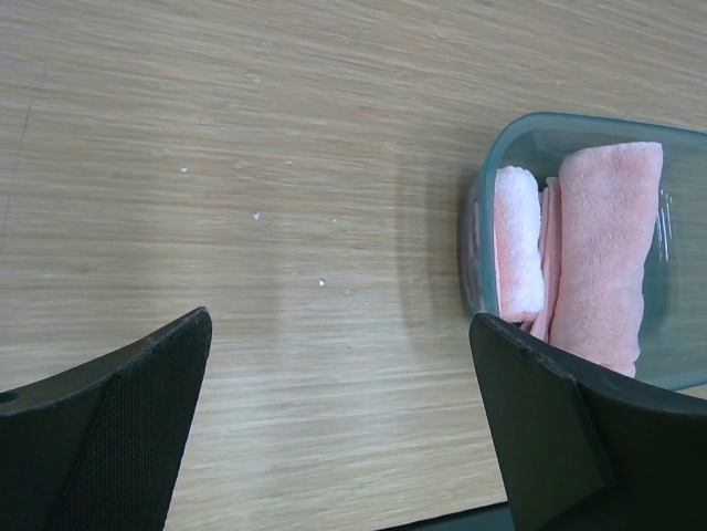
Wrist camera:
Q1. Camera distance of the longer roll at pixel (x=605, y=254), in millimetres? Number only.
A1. 371

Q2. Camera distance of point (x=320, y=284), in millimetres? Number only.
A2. 364

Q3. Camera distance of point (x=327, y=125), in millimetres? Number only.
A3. 374

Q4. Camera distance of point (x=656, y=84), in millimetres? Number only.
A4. 541

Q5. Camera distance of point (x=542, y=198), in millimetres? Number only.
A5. 421

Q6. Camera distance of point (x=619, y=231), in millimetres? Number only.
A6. 371

